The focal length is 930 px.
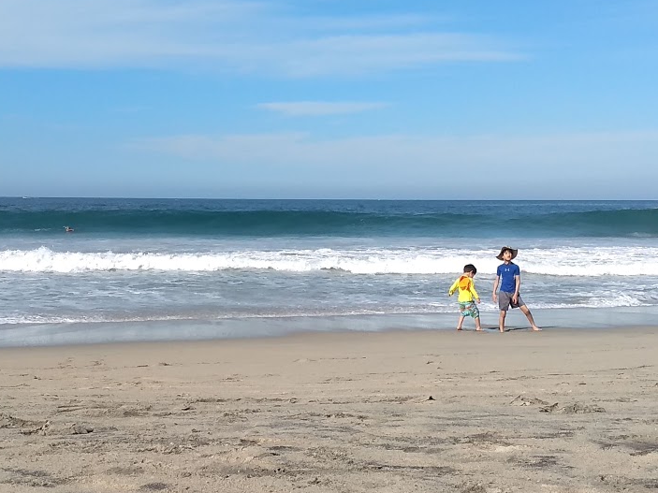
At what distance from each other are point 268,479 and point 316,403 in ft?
7.55

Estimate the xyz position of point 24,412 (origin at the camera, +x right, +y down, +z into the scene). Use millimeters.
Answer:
(-2000, 1091, 6074)

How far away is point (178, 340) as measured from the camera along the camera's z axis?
35.0ft

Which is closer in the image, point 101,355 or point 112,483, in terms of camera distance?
point 112,483

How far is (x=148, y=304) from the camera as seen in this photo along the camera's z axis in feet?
47.1

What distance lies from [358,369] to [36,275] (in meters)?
12.5

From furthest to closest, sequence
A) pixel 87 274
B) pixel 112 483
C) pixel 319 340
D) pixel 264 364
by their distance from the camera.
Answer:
pixel 87 274 > pixel 319 340 > pixel 264 364 > pixel 112 483

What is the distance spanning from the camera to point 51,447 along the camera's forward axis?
16.0ft

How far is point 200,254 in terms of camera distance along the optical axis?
23685mm

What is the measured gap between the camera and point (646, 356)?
9243mm

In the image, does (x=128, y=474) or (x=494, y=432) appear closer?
(x=128, y=474)

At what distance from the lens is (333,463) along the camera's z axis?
178 inches

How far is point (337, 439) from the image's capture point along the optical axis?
511 centimetres

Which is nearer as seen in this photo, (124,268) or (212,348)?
(212,348)

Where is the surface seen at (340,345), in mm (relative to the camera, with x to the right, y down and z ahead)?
(122, 1093, 10205)

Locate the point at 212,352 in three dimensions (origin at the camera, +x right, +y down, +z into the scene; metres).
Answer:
(-1.22, 1.11, 9.69)

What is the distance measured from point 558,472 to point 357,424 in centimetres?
156

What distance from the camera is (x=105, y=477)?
422 cm

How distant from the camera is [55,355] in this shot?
30.5 ft

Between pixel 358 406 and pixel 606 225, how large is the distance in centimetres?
4256

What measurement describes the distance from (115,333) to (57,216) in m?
38.1

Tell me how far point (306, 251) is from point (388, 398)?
1852 cm

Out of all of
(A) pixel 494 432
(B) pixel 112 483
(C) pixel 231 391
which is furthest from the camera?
(C) pixel 231 391
